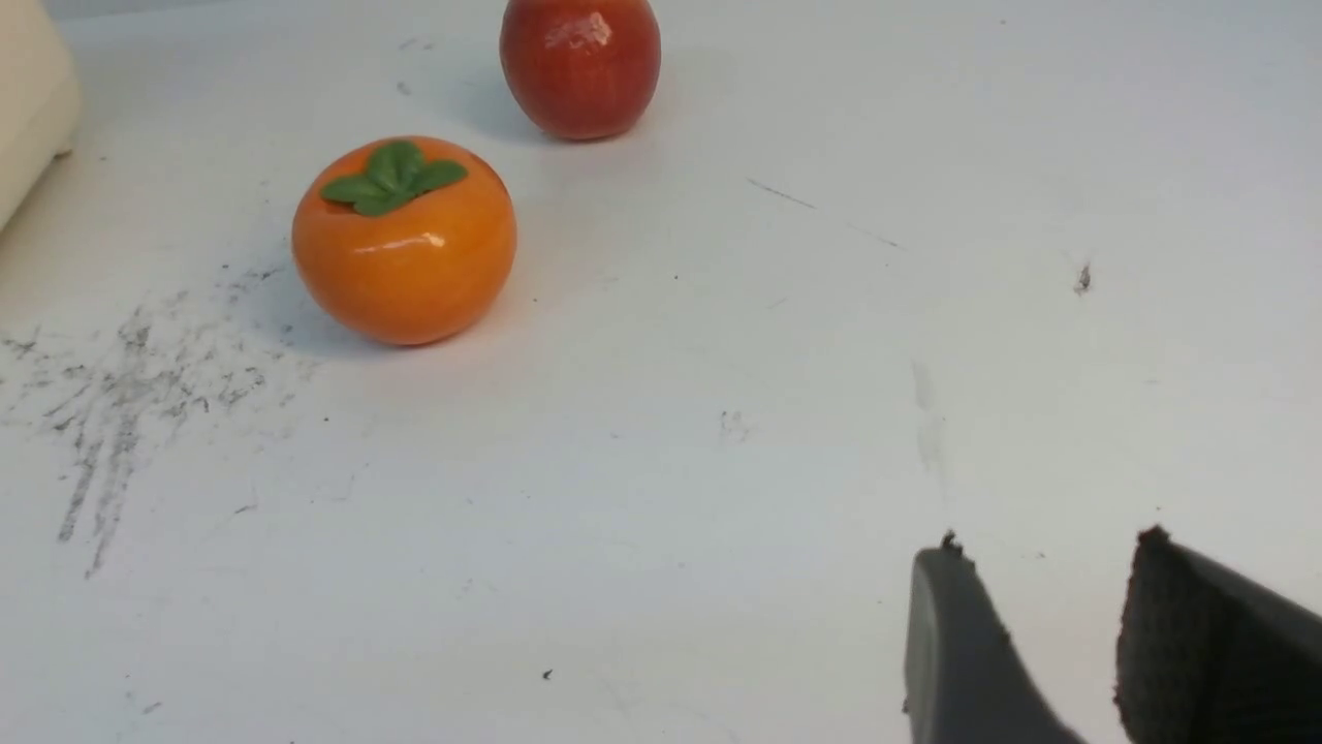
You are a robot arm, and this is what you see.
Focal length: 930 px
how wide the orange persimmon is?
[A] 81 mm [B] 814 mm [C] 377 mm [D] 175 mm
[A] 81 mm

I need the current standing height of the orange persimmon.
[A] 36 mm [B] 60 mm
[B] 60 mm

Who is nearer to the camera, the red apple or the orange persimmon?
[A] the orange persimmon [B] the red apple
[A] the orange persimmon

